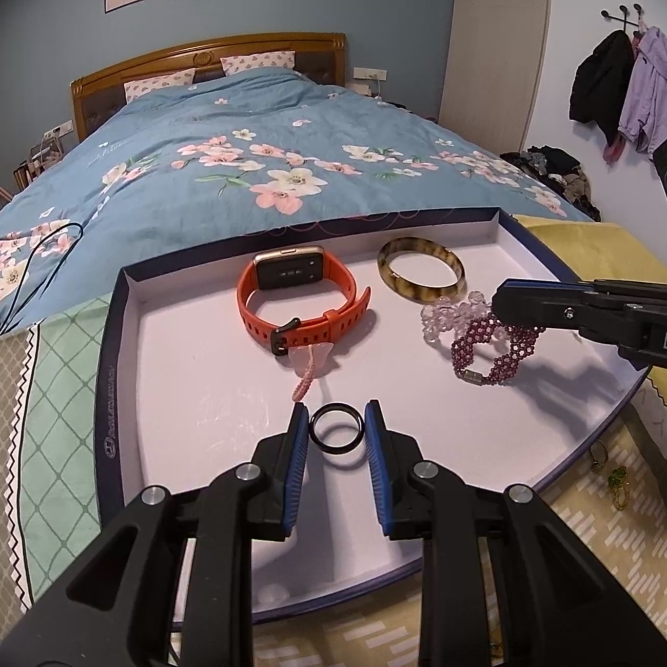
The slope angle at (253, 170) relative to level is 12 degrees.
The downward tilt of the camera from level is 50 degrees.
